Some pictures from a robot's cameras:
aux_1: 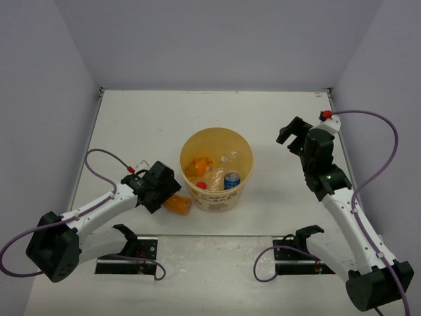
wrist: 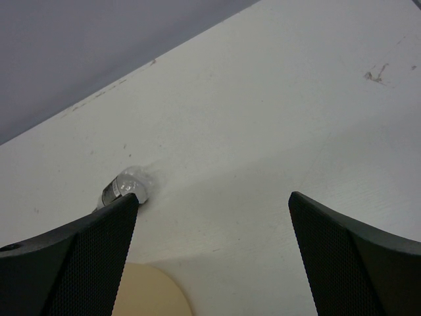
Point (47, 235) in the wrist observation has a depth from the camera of 8.8 cm.
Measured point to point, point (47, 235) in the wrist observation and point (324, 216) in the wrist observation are 10.3 cm apart.
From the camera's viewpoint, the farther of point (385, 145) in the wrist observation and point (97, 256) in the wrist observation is point (385, 145) in the wrist observation.
